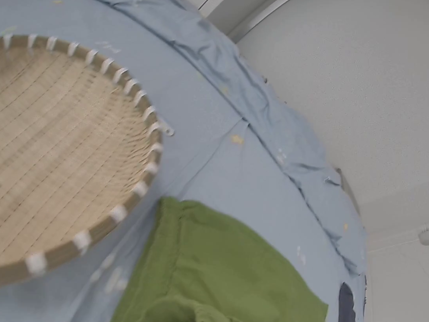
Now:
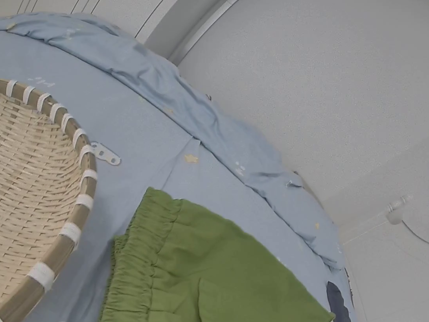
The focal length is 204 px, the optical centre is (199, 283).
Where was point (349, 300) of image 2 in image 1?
[360, 306]
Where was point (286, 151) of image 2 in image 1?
[334, 146]
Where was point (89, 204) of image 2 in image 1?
[154, 171]
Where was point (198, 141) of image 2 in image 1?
[246, 123]
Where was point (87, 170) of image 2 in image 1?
[155, 143]
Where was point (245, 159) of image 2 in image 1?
[289, 148]
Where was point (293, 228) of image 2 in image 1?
[321, 224]
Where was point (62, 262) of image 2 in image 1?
[132, 208]
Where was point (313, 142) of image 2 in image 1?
[362, 144]
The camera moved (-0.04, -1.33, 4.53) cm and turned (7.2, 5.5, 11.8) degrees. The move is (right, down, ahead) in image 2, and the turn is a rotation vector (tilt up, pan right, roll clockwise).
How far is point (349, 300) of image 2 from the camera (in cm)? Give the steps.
Match in image 1: (360, 306)
Lens distortion: too large to triangulate
Estimated depth ≈ 83.2 cm
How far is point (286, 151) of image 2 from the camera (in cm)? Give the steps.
Match in image 1: (334, 146)
Lens distortion: too large to triangulate
Estimated depth ≈ 127.0 cm
